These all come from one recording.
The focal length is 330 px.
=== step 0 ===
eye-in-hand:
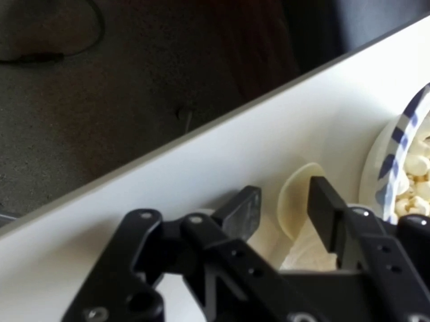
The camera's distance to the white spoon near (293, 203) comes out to 170 mm.
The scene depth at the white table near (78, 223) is 124 mm.
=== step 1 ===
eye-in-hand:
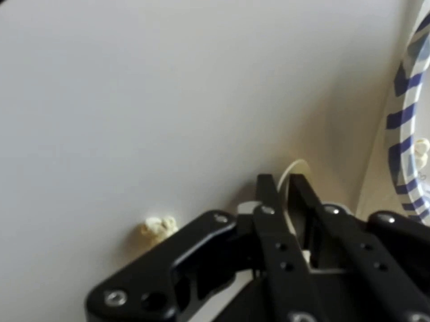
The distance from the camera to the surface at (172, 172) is 162 mm.
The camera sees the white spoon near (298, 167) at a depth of 180 mm.
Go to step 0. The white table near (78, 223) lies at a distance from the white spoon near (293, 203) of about 103 mm.
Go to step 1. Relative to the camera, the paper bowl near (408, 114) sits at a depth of 151 mm.
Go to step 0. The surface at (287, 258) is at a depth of 176 mm.
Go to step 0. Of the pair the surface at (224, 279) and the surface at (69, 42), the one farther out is the surface at (69, 42).
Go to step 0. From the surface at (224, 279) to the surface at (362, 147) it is 145 mm.
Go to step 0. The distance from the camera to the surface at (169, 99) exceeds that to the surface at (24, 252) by 786 mm.
